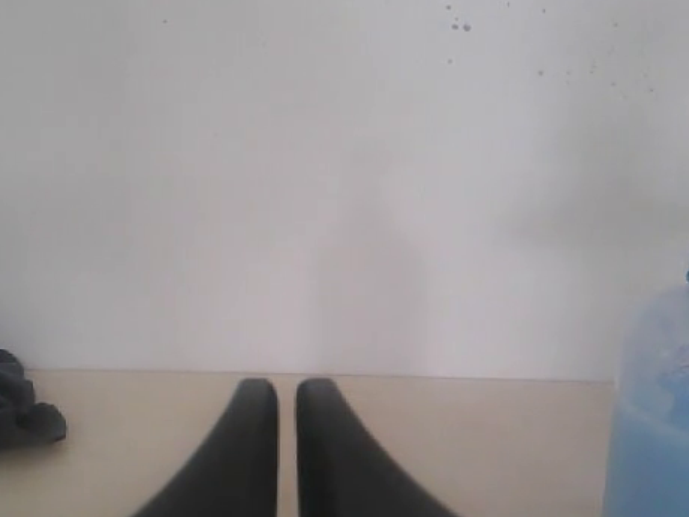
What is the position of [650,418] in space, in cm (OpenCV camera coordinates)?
(14.5, 7.6, 36.5)

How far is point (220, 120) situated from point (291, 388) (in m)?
0.253

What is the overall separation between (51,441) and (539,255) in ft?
1.460

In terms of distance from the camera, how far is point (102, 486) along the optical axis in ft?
1.737

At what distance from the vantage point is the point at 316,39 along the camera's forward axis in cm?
61.9

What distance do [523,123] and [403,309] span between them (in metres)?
0.196

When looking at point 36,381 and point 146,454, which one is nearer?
point 146,454

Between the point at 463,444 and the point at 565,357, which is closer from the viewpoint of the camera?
the point at 463,444

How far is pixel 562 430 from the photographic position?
621 millimetres

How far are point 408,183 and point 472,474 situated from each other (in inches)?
9.85

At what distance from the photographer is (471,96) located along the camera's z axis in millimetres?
633

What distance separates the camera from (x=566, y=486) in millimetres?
544

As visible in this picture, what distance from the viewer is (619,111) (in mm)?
636

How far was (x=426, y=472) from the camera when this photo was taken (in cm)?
55.5

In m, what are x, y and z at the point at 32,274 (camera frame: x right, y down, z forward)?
(-0.299, 0.016, 0.690)

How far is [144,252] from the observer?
68.0cm

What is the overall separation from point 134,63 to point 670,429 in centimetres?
49.3

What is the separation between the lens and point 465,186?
657mm

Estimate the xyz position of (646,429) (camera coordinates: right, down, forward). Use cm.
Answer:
(14.3, 8.2, 36.7)

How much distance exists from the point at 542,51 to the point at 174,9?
306 millimetres
